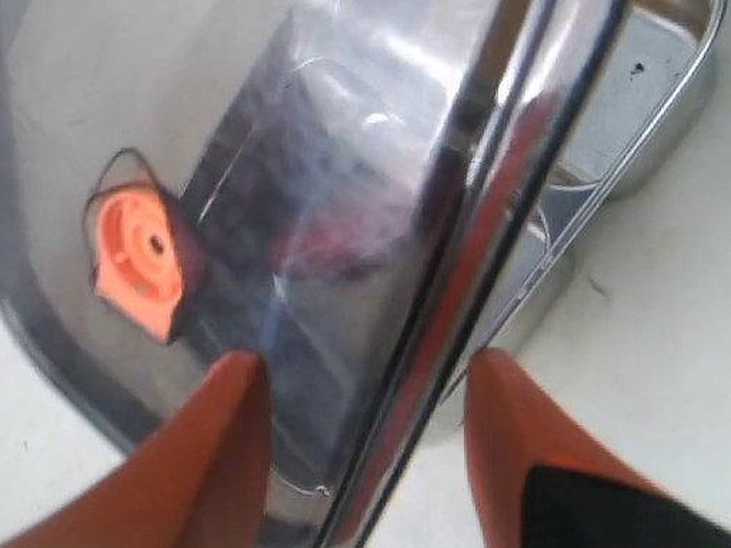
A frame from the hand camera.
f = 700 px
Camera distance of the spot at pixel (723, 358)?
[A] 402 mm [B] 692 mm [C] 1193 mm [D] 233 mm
D
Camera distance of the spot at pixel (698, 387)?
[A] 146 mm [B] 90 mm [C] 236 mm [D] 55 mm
C
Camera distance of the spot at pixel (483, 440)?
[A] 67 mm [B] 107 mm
B
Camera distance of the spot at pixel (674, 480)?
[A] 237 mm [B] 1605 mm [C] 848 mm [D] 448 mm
A
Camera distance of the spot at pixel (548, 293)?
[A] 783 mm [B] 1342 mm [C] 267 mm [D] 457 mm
C
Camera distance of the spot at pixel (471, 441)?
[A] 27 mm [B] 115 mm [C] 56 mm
B
